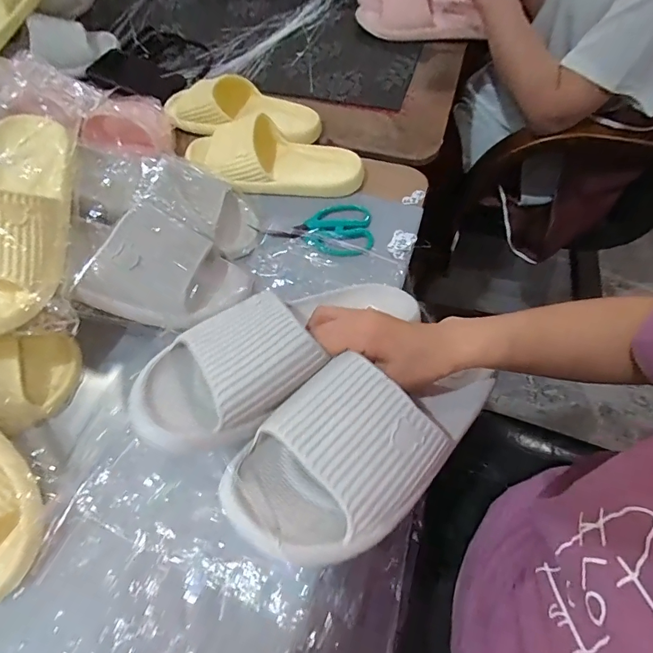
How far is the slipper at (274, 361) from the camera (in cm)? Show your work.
Edge pixels: (149, 443), (382, 284)
True size parallel to the image plane ≈ 24.0 cm
Size in pixels = √((382 − 149)² + (443 − 284)²) = 282 px
Focal length ≈ 430 px
Depth = focal length × true size / size in pixels = 430 × 24.0 / 282 = 36.6 cm
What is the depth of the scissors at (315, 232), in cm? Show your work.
Edge pixels: (256, 230), (370, 230)
True size parallel to the image plane ≈ 14.3 cm
Size in pixels = 370 − 256 = 114 px
Depth = focal length × true size / size in pixels = 430 × 14.3 / 114 = 53.9 cm
